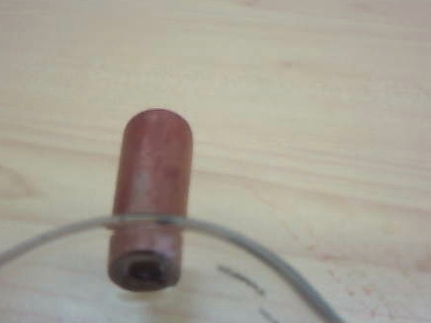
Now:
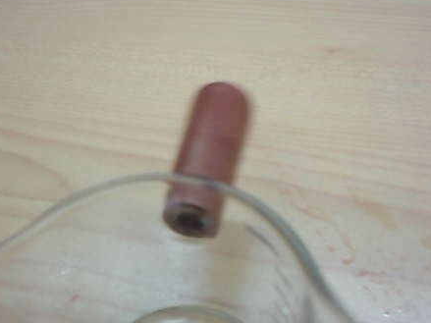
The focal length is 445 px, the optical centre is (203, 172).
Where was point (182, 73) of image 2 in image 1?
[144, 80]
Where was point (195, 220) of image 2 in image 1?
moved
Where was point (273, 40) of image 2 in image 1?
[232, 54]
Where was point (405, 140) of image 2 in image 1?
[360, 140]
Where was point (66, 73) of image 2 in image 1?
[24, 79]
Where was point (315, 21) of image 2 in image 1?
[272, 38]
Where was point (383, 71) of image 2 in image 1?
[336, 81]
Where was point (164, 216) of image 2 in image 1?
moved
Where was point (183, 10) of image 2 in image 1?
[144, 26]
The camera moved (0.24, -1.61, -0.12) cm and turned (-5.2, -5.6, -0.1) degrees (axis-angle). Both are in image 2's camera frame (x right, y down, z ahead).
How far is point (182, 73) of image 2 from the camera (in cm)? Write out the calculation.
Same point in image 1: (144, 80)
Lens distortion: small
With the camera's turn undone = (144, 80) rotated by (5.2, 5.6, 0.1) degrees = (187, 38)
Parallax in y = 38 - 73 = -35 px
Pixels from centre = 38 - 172 = -134 px
Depth = (focal length * move down - pixels from centre * move ahead) / parallax = (445 * (-1.61) - (-134) * (-0.12)) / (-35) = (-716.45 - 16.08) / (-35) = -732.53 / (-35) = 20.9 cm
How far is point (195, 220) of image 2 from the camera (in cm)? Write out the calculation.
Same point in image 1: it moved, so can't triangulate
Depth by eye ≈ 14.6 cm
